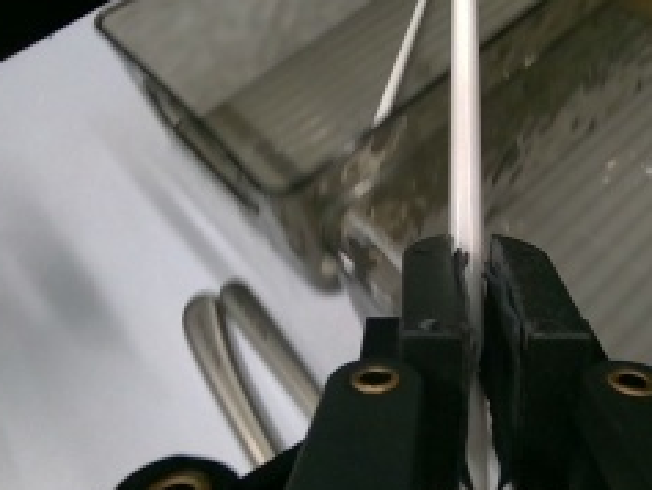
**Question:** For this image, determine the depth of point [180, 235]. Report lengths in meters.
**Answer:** around 0.310 meters

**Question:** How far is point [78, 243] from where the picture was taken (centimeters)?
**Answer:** around 32.5 centimeters

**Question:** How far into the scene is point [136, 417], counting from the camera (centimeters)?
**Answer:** around 26.1 centimeters

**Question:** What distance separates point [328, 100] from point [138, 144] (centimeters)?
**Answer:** around 11.1 centimeters

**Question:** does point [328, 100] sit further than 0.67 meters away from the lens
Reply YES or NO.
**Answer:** NO

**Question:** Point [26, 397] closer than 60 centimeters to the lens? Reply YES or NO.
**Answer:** YES

